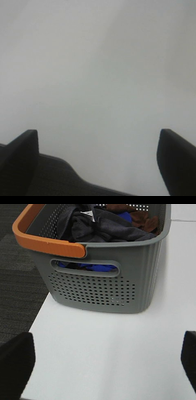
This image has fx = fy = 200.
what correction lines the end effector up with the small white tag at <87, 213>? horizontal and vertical Translate 38mm to the left and 79mm up.
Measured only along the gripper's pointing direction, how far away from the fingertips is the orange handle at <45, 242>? Approximately 215mm.
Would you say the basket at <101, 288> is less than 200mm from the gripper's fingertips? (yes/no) No
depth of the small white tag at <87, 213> 429mm from the camera.
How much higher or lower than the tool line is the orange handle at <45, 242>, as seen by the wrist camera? That's 34mm up, gripper frame.
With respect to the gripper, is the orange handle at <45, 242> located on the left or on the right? I'm going with left.
